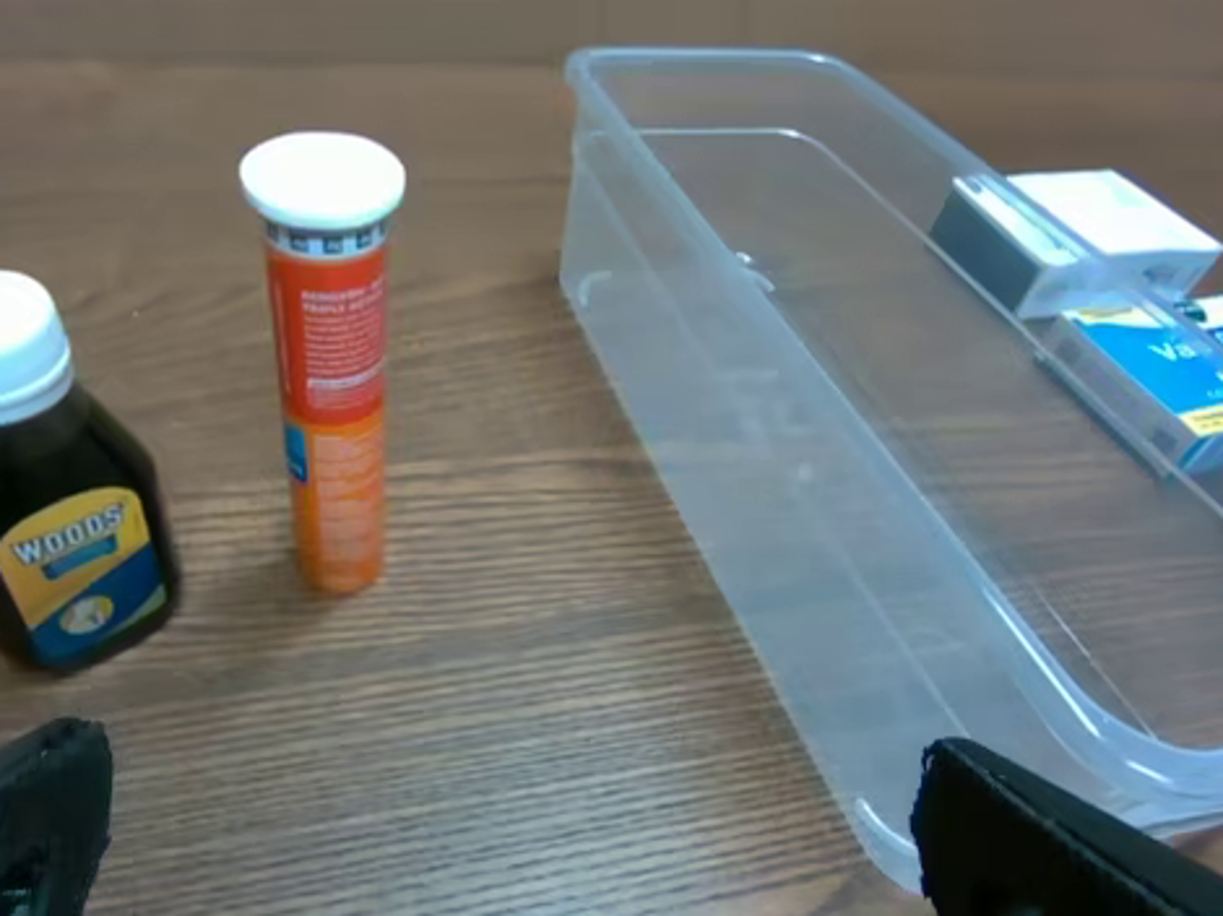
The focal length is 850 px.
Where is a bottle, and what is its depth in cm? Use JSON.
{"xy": [53, 534], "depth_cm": 19.9}
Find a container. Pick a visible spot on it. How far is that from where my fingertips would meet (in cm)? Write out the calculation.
Where the fingertips would meet: pixel (502, 771), depth: about 9.5 cm
Container: pixel (787, 368), depth: about 22.5 cm
Ahead = object depth - fingertip depth = 22.5 - 9.5 = 13.0 cm
Right of the fingertips: about 7.4 cm
Down from the fingertips: about -6.1 cm
Total distance = sqrt(ahead^2 + right^2 + down^2) = sqrt(13.0^2 + 7.4^2 + (-6.1)^2) = 16.2 cm
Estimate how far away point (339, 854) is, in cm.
21.1
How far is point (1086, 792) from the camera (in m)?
0.16
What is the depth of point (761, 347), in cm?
23.5
